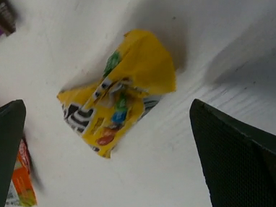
(1) Range to the crinkled yellow packet located at <117, 92>? Measure in inches. A rough figure will do. Answer in JSON.
Solution: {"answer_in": 6}
